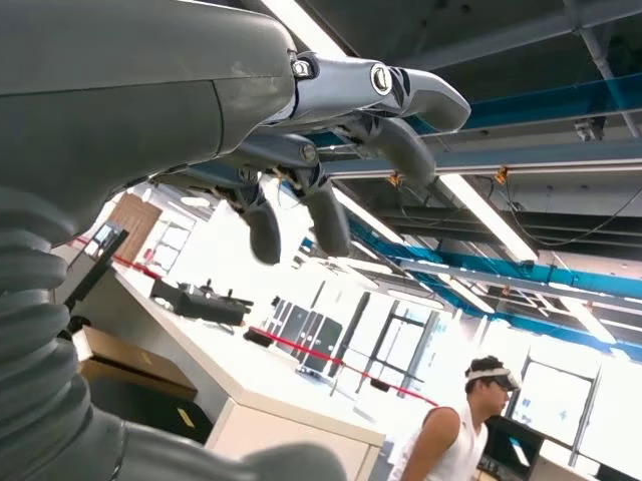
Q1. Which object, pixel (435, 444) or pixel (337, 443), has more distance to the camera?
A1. pixel (435, 444)

